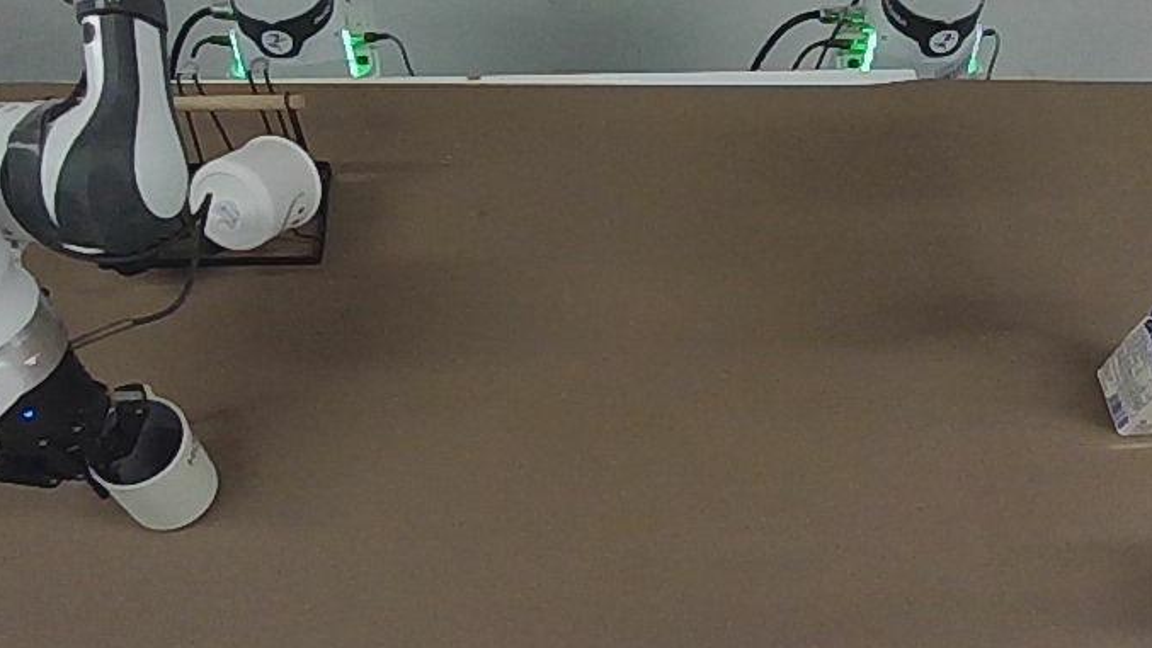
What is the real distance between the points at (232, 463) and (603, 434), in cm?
33.9
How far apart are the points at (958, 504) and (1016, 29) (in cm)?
138.0
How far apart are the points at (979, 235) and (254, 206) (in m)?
0.737
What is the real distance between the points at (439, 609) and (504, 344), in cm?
26.6
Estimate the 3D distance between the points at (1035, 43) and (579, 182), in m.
1.294
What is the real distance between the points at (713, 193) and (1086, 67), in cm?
132.8
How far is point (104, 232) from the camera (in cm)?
68.1
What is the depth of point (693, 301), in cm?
106.7
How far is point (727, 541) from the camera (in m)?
0.917
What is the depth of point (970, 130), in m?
1.207
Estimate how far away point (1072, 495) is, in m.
0.942
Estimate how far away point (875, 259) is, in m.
1.105
